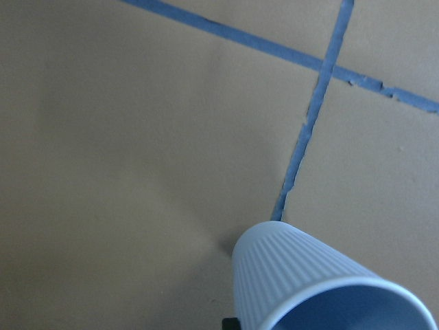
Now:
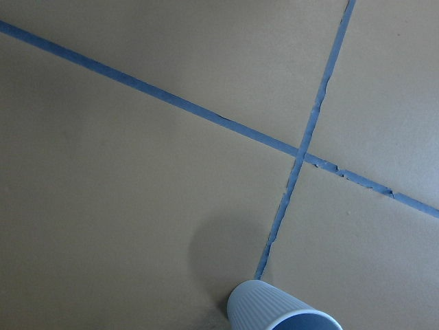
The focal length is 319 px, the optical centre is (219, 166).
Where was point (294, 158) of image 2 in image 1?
[317, 73]
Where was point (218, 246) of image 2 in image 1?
[213, 197]
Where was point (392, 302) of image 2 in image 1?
out of view
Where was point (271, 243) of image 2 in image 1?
[287, 193]
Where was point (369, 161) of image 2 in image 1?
[431, 74]
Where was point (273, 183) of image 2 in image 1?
[287, 111]
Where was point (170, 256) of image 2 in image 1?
[150, 210]
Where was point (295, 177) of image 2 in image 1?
[320, 101]
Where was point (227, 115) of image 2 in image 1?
[216, 17]
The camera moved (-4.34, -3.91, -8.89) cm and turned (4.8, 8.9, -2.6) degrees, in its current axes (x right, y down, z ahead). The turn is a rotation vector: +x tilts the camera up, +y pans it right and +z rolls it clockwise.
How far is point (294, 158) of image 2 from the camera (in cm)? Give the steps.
In image 1: (317, 73)
Lens distortion: small
Without the rotation = (317, 73) rotated by (-4.8, -8.9, 2.6) degrees = (267, 107)
Parallax in y = 107 - 158 = -51 px
Pixels from centre = 107 - 166 = -59 px
Depth = (focal length · move down - pixels from centre · move ahead) / parallax = (319 · (-3.91) - (-59) · (-8.89)) / (-51) = (-1247.29 - 524.51) / (-51) = -1771.8 / (-51) = 34.7 cm
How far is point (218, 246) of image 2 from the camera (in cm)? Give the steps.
In image 1: (213, 197)
Lens distortion: small
Without the rotation = (213, 197) rotated by (-4.8, -8.9, 2.6) degrees = (160, 224)
Parallax in x = 160 - 218 = -58 px
Pixels from centre = 160 - 219 = -59 px
Depth = (focal length · move right - pixels from centre · move ahead) / parallax = (319 · (-4.34) - (-59) · (-8.89)) / (-58) = (-1384.46 - 524.51) / (-58) = -1908.97 / (-58) = 32.9 cm
